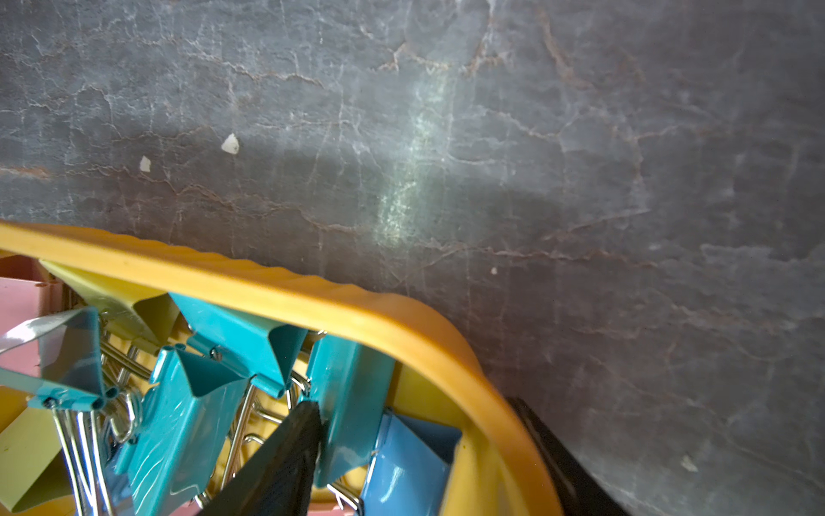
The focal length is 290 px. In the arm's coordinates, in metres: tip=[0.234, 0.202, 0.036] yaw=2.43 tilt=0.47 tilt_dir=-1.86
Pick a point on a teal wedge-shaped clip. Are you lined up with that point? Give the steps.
Teal wedge-shaped clip: at (167, 461)
Spot straight below the gripper: (423, 376)
Gap right in the image ~ -0.086 m
Gap up in the image ~ -0.018 m
Image right, in the arm's axes = (cos(yaw), sin(yaw)) = (cos(2.43), sin(2.43)) = (-0.757, 0.653)
Image up, in the arm's axes = (-sin(yaw), cos(yaw)) = (-0.653, -0.757)
Move = gap right * image right + gap up * image up = -0.086 * (-0.757, 0.653) + (-0.018) * (-0.653, -0.757) = (0.077, -0.043) m
Target = tip + move = (0.234, 0.202) + (0.077, -0.043) = (0.311, 0.159) m
Distance to move = sqrt(0.077**2 + (-0.043)**2) = 0.088 m
Lined up (within 0.02 m)? 0.088 >= 0.02, so no
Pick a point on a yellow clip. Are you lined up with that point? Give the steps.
Yellow clip: at (147, 323)
Spot straight below the gripper: (423, 376)
Gap right in the image ~ -0.115 m
Gap up in the image ~ 0.021 m
Image right, in the arm's axes = (cos(yaw), sin(yaw)) = (cos(2.43), sin(2.43)) = (-0.757, 0.653)
Image up, in the arm's axes = (-sin(yaw), cos(yaw)) = (-0.653, -0.757)
Move = gap right * image right + gap up * image up = -0.115 * (-0.757, 0.653) + 0.021 * (-0.653, -0.757) = (0.073, -0.091) m
Target = tip + move = (0.234, 0.202) + (0.073, -0.091) = (0.307, 0.111) m
Distance to move = sqrt(0.073**2 + (-0.091)**2) = 0.117 m
Lined up (within 0.02 m)? 0.117 >= 0.02, so no
